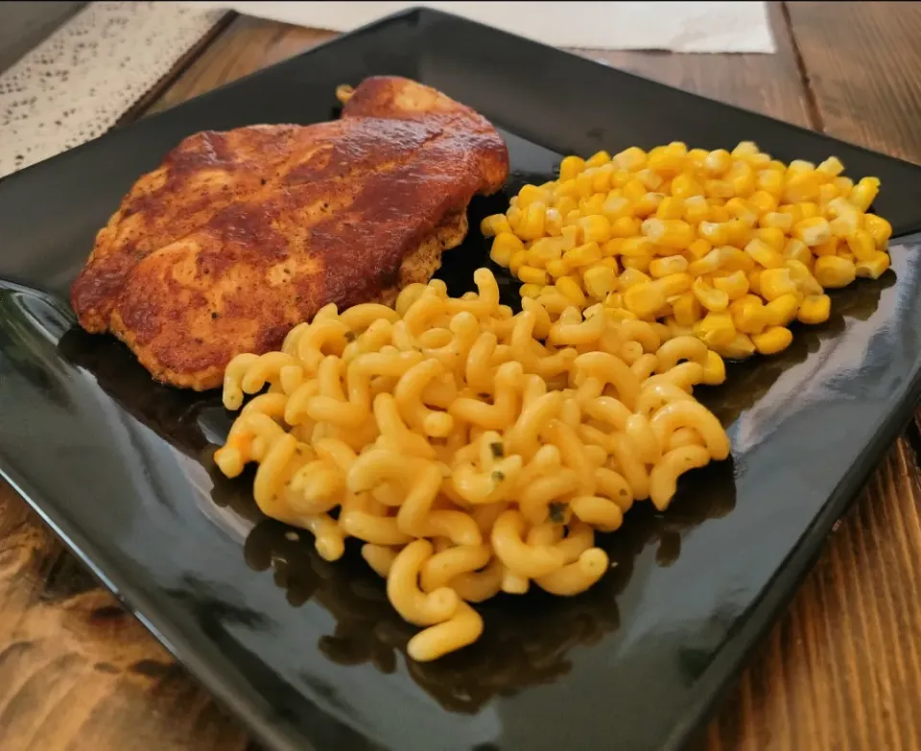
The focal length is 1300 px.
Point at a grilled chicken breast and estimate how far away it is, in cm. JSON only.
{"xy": [286, 227], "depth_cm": 37.4}
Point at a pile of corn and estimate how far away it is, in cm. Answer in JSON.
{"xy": [694, 240], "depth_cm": 37.5}
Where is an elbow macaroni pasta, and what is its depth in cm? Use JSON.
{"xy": [468, 441], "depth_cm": 32.1}
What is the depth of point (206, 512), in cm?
31.4
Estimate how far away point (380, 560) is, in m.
0.303
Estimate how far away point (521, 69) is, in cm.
47.4
